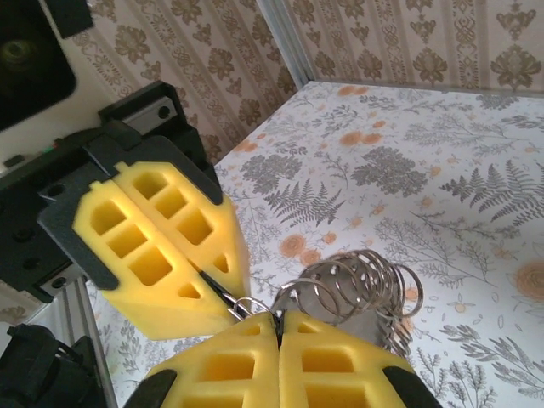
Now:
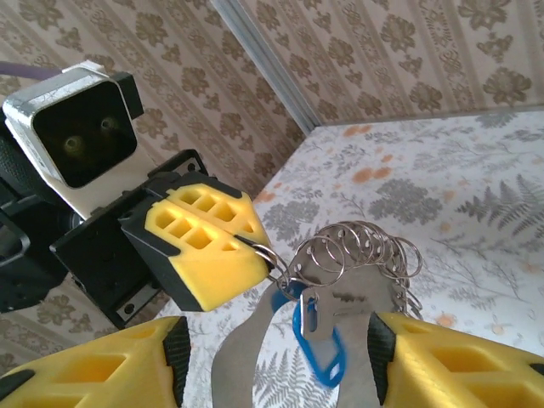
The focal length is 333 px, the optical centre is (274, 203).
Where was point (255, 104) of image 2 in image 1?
[249, 44]
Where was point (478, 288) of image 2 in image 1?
[448, 266]
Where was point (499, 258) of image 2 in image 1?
[474, 240]
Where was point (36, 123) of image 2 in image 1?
moved
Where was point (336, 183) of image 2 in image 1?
[322, 142]
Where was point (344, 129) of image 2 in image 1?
[339, 88]
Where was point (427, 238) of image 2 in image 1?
[406, 211]
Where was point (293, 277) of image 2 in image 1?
moved
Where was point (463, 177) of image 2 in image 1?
[453, 155]
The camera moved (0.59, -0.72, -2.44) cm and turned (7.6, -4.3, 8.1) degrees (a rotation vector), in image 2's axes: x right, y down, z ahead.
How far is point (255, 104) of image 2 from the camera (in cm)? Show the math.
In image 1: (249, 44)
Lens distortion: small
Without the rotation = (249, 44) rotated by (-7.6, 4.3, -8.1) degrees = (257, 99)
Disparity in y = 99 - 104 = -5 px, too small to triangulate
Estimated depth ≈ 86.5 cm
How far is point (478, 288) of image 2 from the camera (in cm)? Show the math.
In image 1: (448, 266)
Lens distortion: small
Without the rotation = (448, 266) rotated by (-7.6, 4.3, -8.1) degrees = (498, 288)
Disparity in x = 498 - 478 = 20 px
Pixels from centre = 498 - 274 = 224 px
Depth = (focal length · move right - pixels from centre · move ahead) / disparity = (333 · 0.59 - 224 · (-2.44)) / 20 = (196.47 - (-546.56)) / 20 = 743.03 / 20 = 37.2 cm
